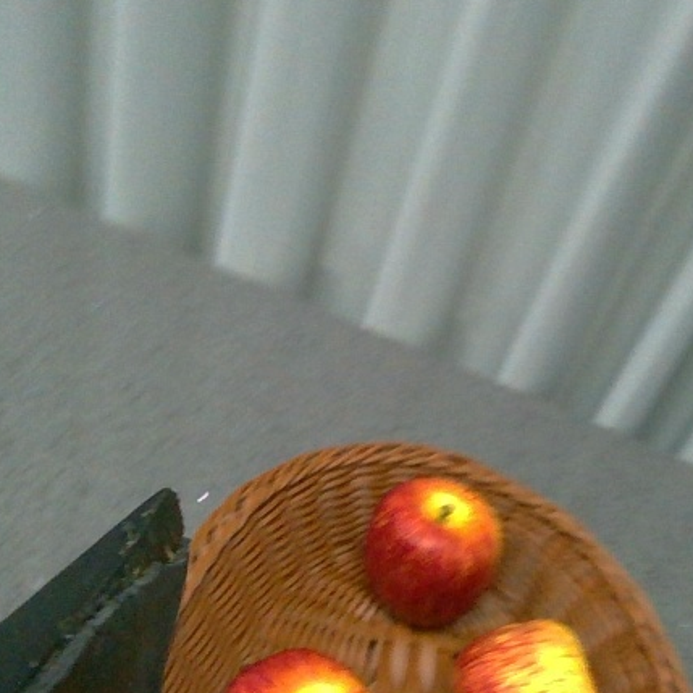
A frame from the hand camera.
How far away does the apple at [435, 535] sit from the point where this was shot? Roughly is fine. It's about 0.32 m away.
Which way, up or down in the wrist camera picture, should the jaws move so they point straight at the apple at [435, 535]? Move the hand down.
